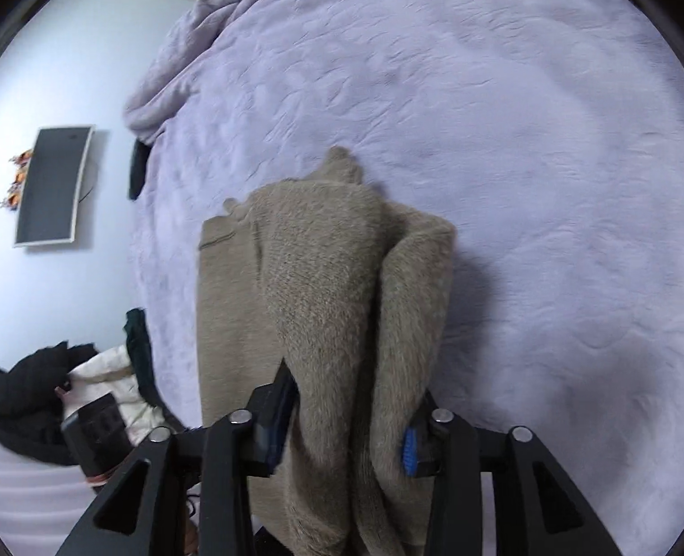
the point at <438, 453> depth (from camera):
6.2 centimetres.
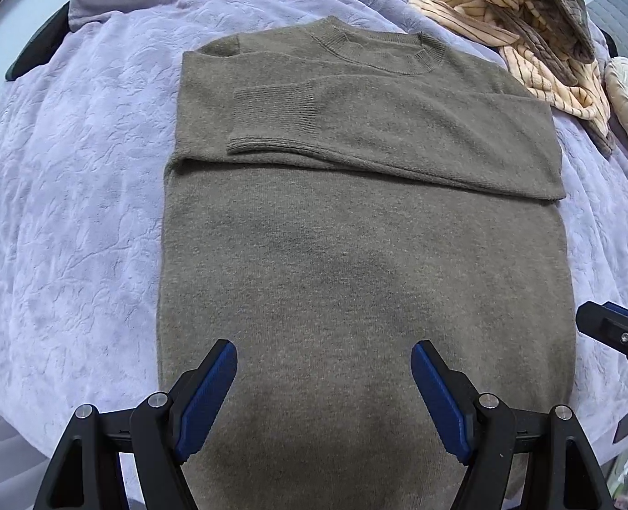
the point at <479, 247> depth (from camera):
17.7 centimetres.
